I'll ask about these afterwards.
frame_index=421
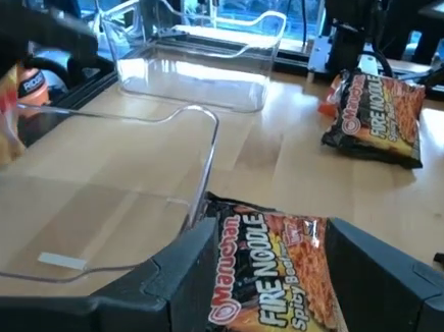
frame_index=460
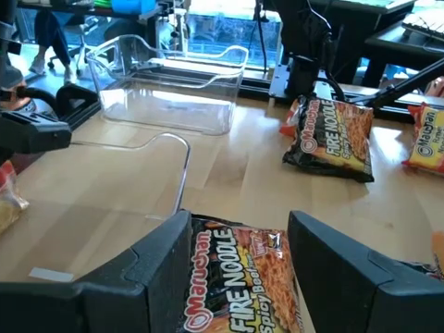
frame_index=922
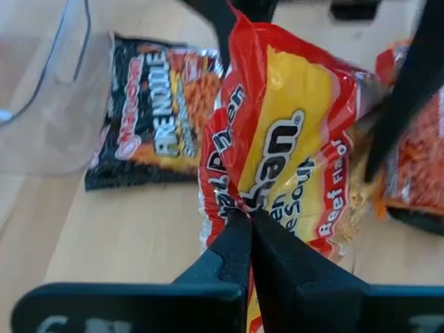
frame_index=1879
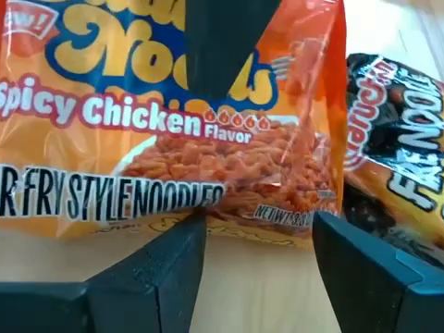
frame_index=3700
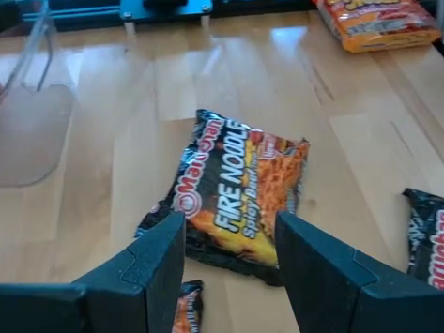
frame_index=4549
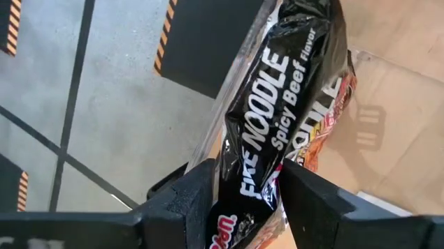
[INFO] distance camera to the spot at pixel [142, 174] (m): 1.26
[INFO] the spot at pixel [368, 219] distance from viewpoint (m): 0.05
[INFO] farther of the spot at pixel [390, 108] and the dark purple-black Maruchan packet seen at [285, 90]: spot at pixel [390, 108]
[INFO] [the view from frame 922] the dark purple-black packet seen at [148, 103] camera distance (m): 0.25
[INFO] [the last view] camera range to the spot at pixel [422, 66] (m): 0.14
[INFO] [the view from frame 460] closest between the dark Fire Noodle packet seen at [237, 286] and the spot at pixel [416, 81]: dark Fire Noodle packet seen at [237, 286]
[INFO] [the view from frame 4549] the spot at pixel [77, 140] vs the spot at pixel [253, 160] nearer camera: spot at pixel [253, 160]
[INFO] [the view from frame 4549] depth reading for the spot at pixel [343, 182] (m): 0.17
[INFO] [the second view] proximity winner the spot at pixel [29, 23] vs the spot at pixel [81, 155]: spot at pixel [81, 155]
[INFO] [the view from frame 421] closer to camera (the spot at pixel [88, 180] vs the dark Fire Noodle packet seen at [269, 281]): dark Fire Noodle packet seen at [269, 281]
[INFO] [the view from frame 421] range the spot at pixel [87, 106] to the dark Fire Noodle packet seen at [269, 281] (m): 0.38
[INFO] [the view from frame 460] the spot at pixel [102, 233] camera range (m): 0.32
